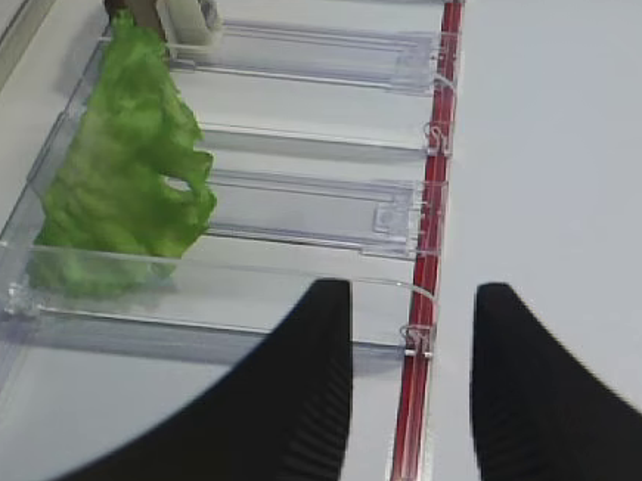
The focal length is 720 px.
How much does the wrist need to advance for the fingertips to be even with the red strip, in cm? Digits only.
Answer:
21.2
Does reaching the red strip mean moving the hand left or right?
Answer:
right
